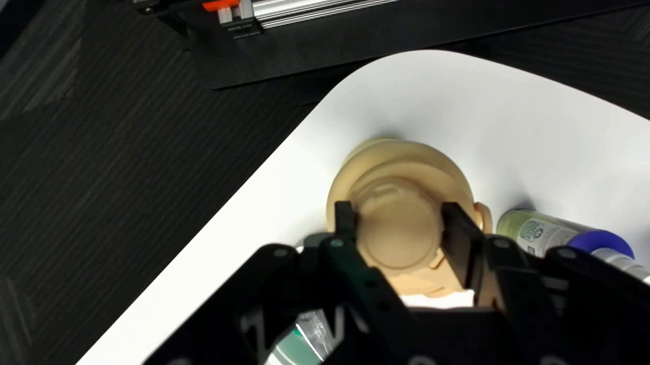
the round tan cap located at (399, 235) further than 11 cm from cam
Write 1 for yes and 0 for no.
1
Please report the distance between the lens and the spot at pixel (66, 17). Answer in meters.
around 1.191 m
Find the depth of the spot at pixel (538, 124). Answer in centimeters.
around 40.7 cm
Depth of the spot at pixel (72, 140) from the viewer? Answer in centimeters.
around 123.2 cm
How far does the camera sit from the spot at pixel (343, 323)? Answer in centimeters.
around 10.2 cm
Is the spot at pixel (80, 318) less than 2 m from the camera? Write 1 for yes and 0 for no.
1
